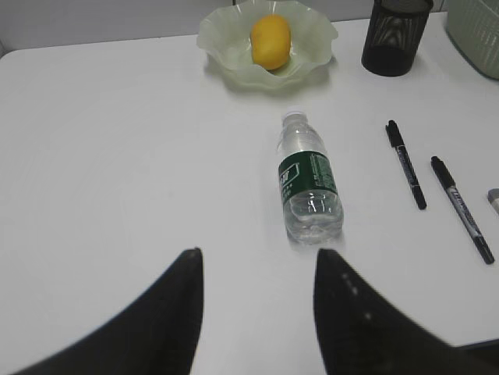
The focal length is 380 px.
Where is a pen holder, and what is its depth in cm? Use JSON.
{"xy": [394, 34], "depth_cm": 55.7}
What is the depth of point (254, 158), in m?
0.486
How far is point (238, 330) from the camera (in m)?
0.347
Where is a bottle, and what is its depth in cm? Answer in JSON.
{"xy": [308, 187], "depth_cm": 38.2}
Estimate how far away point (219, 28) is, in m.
0.629
